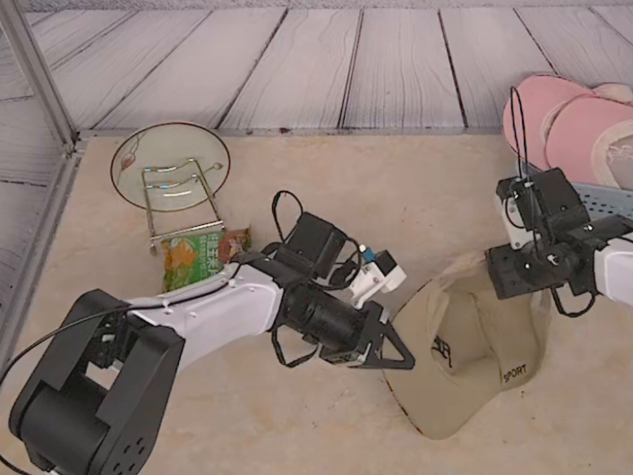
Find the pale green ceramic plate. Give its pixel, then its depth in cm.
(169, 165), 101.1 cm
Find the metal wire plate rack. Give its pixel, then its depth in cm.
(155, 234), 105.9 cm
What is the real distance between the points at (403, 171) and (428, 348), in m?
0.394
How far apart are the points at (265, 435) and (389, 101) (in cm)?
61.1
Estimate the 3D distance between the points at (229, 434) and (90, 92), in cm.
65.8
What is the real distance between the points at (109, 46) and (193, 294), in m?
0.684
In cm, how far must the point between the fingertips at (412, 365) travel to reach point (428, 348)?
4.0
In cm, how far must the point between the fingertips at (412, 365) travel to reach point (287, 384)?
19.3
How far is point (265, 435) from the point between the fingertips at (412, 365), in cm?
22.0
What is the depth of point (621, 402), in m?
0.909
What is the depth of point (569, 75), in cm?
117.8
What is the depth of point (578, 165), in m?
1.101
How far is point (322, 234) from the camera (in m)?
0.770
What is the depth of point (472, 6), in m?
1.075
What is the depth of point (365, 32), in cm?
111.0
